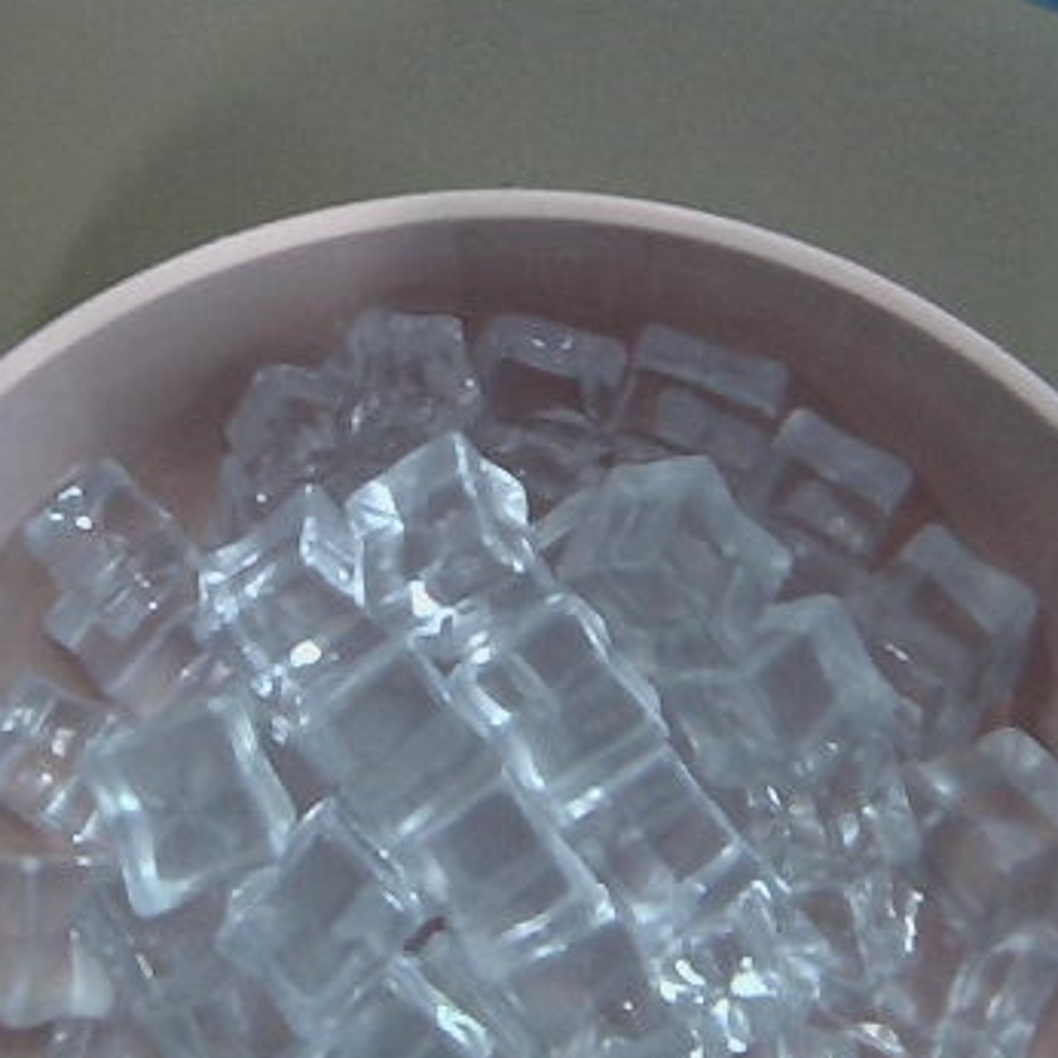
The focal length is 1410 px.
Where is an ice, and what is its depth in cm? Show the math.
Location: (19, 967)
Opposite edges: (22, 859), (26, 1027)
Apparent span = √((26 − 22)² + (1027 − 859)²) = 168 px
Physical span ≈ 2.6 cm
Depth = focal length × physical span ÷ apparent span = 1410 × 2.6 ÷ 168 = 21.8 cm
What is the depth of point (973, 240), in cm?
26.3
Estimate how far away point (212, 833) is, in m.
0.211
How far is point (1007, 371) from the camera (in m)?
0.170
